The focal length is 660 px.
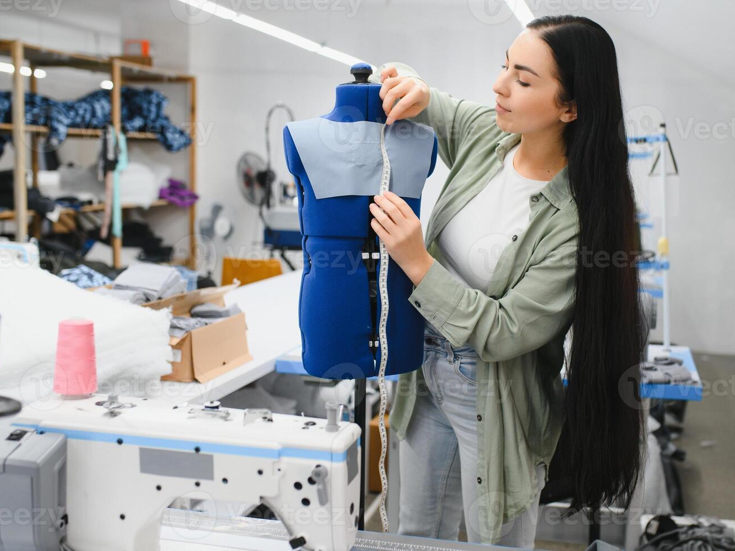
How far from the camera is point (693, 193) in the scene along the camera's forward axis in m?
4.99

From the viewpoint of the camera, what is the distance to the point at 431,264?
124 centimetres

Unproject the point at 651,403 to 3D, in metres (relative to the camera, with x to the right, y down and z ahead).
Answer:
(1.22, 0.55, 2.82)

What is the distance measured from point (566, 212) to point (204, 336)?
3.72 feet

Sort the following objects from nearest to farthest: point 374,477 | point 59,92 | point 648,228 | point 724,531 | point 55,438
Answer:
point 55,438 → point 724,531 → point 374,477 → point 648,228 → point 59,92

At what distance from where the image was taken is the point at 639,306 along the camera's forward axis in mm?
1343

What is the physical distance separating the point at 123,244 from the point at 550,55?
500 centimetres

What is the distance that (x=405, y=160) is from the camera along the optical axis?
4.24ft

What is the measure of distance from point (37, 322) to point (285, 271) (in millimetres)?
4301

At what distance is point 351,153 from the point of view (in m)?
1.25

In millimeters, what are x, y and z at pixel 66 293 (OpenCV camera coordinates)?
(-771, 47, 1706)

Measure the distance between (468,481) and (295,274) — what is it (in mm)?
2742

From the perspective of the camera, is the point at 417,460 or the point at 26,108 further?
the point at 26,108

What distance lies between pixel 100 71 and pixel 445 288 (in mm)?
4908

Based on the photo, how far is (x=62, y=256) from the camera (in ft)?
13.2

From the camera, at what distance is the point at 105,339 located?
1.63 metres

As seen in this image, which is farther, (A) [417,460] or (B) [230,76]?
(B) [230,76]

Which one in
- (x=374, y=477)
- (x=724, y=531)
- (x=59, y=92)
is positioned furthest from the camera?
(x=59, y=92)

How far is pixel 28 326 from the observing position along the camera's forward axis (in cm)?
156

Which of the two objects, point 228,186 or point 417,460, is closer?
point 417,460

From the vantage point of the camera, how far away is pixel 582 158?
1.23m

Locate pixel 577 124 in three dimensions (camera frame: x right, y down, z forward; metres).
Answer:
(0.40, -0.29, 1.24)

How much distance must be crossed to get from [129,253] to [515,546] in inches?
193
